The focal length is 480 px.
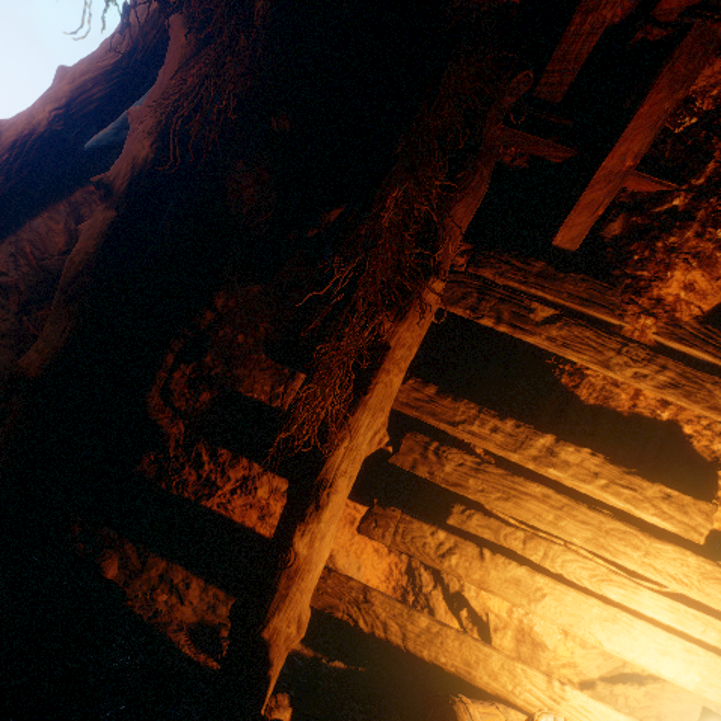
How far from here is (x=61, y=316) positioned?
297 cm

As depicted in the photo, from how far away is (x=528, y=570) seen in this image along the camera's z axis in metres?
2.99

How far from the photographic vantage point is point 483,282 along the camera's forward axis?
3.08 m

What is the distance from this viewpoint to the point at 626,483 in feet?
9.78

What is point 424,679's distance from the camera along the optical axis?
351cm

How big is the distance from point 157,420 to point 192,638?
1568 mm

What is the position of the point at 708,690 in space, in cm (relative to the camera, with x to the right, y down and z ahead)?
(197, 188, 292)

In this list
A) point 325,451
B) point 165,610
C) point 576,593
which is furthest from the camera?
point 165,610

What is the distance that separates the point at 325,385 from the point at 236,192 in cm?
172

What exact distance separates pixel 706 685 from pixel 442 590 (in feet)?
4.98

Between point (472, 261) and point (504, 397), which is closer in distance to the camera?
point (472, 261)

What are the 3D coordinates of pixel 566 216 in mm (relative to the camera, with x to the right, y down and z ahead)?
(1203, -850, 2964)

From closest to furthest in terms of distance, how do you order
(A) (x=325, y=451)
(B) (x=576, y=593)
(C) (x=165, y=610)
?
(A) (x=325, y=451)
(B) (x=576, y=593)
(C) (x=165, y=610)

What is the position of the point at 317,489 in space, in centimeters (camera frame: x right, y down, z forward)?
(-25, 73, 272)

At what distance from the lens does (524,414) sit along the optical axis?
3.26 metres

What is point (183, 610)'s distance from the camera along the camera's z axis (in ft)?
11.3

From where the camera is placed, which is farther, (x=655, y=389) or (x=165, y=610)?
(x=165, y=610)

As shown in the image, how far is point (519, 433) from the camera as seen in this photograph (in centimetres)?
302

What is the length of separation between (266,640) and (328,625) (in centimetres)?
113

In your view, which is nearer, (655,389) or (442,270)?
(442,270)

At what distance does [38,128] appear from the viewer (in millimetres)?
3160

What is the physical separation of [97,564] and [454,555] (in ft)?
8.27

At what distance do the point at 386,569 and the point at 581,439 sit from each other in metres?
1.68
